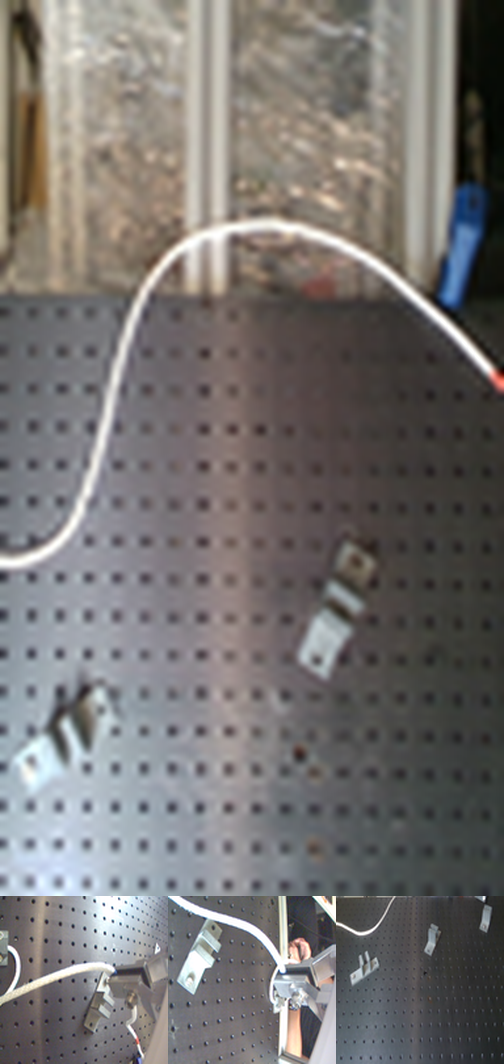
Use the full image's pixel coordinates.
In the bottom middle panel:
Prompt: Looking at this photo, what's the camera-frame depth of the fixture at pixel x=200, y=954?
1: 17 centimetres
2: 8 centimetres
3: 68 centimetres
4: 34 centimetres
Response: 1

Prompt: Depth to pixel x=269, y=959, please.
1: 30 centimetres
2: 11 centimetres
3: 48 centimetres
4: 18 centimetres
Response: 1

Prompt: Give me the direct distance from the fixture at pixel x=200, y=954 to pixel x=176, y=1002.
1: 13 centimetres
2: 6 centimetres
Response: 2

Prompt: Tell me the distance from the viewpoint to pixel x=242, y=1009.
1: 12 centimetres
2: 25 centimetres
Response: 2

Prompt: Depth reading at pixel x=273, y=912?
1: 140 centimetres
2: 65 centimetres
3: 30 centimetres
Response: 3

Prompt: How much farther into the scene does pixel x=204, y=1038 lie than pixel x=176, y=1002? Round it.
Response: 3 centimetres

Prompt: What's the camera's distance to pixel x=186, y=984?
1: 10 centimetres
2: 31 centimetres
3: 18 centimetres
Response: 3

